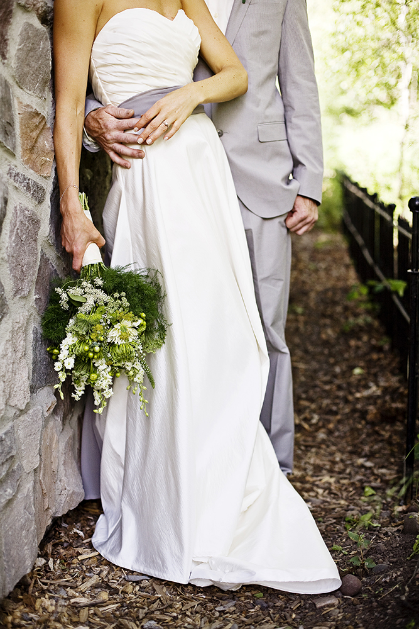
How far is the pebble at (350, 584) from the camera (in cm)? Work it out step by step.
Endpoints: (351, 574), (351, 596)
Physical size ≈ 7.9 cm
Apparent size = 596 − 574 = 22 px
Focal length ≈ 550 px
Depth = focal length × physical size ÷ apparent size = 550 × 7.9 ÷ 22 = 197.5 cm
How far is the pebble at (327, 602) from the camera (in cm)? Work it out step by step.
Endpoints: (313, 603), (339, 600)
Physical size ≈ 9.1 cm
Apparent size = √((339 − 313)² + (603 − 600)²) = 26 px
Depth = focal length × physical size ÷ apparent size = 550 × 9.1 ÷ 26 = 192.5 cm
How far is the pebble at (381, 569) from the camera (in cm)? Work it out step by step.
Endpoints: (372, 570), (389, 566)
Physical size ≈ 6.9 cm
Apparent size = √((389 − 372)² + (570 − 566)²) = 17 px
Depth = focal length × physical size ÷ apparent size = 550 × 6.9 ÷ 17 = 223.2 cm
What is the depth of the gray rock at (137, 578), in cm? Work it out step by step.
Endpoints: (123, 578), (150, 578)
Physical size ≈ 9.8 cm
Apparent size = 150 − 123 = 27 px
Depth = focal length × physical size ÷ apparent size = 550 × 9.8 ÷ 27 = 199.6 cm
